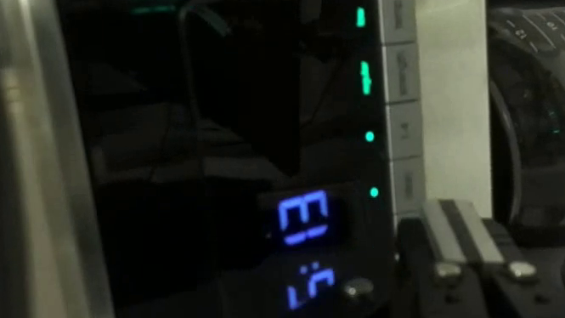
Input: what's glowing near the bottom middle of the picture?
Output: blue lit-up characters
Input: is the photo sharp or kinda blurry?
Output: kinda blurry
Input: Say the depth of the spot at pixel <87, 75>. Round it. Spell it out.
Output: six inches
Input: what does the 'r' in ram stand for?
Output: random
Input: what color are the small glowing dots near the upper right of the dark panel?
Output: green
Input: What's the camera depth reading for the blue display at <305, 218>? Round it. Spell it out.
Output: seven inches
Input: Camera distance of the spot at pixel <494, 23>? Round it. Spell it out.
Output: eleven inches
